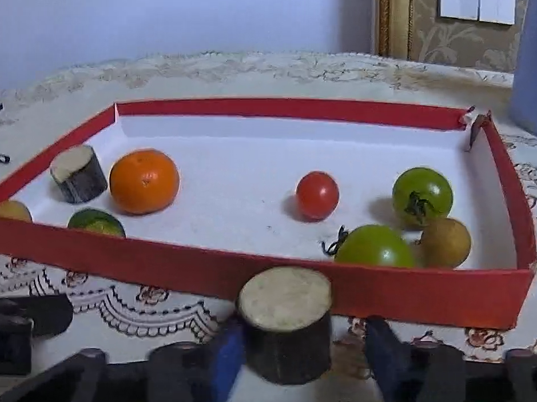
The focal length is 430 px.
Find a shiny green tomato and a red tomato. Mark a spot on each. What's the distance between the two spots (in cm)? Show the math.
Shiny green tomato: at (422, 194), depth ≈ 22.0 cm
Red tomato: at (317, 191), depth ≈ 23.8 cm
Gap across the image ≈ 5.5 cm
Depth gap = 23.8 − 22.0 = 1.8 cm
Total distance = √(gap across the image² + depth gap²) = √(5.5² + 1.8²) = 5.8 cm
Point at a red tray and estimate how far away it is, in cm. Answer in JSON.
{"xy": [241, 155], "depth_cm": 32.0}
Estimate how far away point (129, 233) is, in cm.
24.1
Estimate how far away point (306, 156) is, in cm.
31.4
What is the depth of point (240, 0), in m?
0.879
